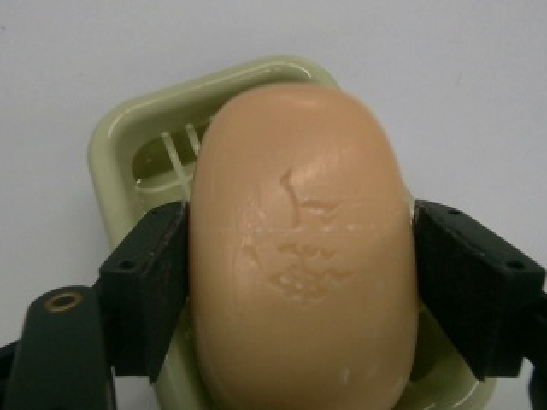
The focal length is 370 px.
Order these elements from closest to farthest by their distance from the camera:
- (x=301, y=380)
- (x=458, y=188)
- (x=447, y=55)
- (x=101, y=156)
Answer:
(x=301, y=380) < (x=101, y=156) < (x=458, y=188) < (x=447, y=55)

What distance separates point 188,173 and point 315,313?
2.87 inches

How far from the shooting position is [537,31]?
184 mm

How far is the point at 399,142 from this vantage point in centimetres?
15.5

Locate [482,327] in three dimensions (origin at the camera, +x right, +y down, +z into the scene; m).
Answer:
(0.040, 0.023, 0.071)

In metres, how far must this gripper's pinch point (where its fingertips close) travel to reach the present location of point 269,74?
0.06

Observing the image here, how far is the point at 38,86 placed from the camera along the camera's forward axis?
0.16m

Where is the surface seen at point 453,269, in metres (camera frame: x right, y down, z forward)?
(0.038, 0.013, 0.079)

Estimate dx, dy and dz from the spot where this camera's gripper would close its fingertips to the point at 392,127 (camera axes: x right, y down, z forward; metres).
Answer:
(0.044, -0.040, 0.044)

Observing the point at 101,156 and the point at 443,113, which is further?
the point at 443,113

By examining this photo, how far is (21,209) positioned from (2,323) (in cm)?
4.1

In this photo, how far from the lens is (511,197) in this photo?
5.81 inches

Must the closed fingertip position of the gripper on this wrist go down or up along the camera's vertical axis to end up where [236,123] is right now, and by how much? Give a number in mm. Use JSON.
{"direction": "up", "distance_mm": 27}

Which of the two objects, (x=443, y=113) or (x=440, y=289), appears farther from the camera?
(x=443, y=113)

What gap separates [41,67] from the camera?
16.2 centimetres

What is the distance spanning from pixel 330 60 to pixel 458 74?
5.9 cm

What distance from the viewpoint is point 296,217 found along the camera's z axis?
79mm

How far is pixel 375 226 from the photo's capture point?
0.265 ft

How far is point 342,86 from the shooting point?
0.17 metres

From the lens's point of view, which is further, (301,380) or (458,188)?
(458,188)

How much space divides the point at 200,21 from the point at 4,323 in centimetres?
15.0

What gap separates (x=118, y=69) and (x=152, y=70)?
0.61 inches

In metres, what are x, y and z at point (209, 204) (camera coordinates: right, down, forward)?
(-0.014, 0.000, 0.083)

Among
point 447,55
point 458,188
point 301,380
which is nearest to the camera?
point 301,380

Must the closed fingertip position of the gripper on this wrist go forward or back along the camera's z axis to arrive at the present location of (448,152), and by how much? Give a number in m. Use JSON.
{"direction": "forward", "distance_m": 0.040}

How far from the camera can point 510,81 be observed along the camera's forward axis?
0.560 ft

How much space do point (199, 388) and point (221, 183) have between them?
4.4cm
